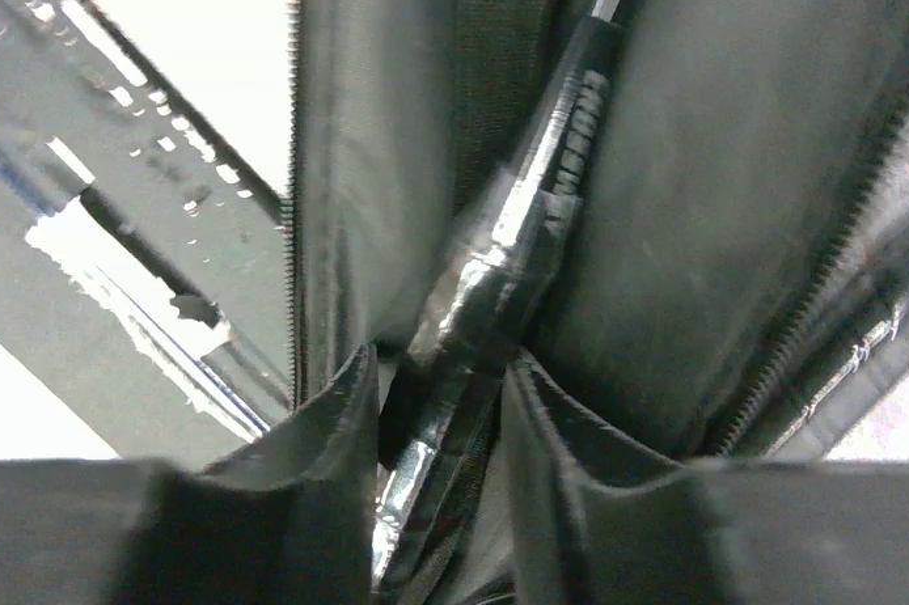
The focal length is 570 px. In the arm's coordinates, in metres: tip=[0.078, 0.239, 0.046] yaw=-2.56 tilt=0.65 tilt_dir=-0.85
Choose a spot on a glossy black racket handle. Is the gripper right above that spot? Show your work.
Glossy black racket handle: at (528, 212)
Where the gripper would land: (445, 356)
Offset right in the image ≈ 0.020 m
Offset up in the image ≈ 0.040 m
Image right, in the arm's axes = (cos(yaw), sin(yaw)) = (cos(-2.56), sin(-2.56)) = (-0.836, -0.549)
Image up, in the arm's axes = (-sin(yaw), cos(yaw)) = (0.549, -0.836)
Move = offset right * image right + offset up * image up = 0.020 * (-0.836, -0.549) + 0.040 * (0.549, -0.836) = (0.005, -0.044) m
Goal = tip + move = (0.078, 0.239) + (0.005, -0.044) = (0.083, 0.195) m
Distance to move = sqrt(0.005^2 + (-0.044)^2) = 0.044 m
Lined up (within 0.02 m)? 0.044 >= 0.02, so no
